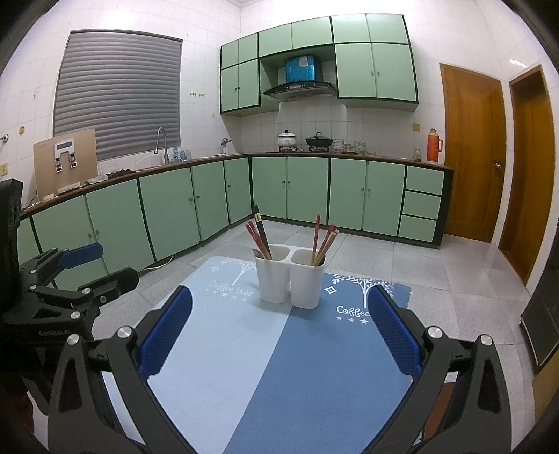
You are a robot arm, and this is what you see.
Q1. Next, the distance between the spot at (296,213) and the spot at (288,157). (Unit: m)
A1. About 0.61 m.

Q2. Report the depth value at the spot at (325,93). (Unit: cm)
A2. Roughly 206 cm from the viewpoint.

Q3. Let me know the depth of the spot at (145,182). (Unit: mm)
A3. 1335 mm.

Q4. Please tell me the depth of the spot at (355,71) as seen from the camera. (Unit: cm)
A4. I'd say 155 cm.

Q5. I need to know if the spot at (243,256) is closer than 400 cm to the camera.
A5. yes

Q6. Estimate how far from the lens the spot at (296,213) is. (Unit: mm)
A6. Looks like 2334 mm.

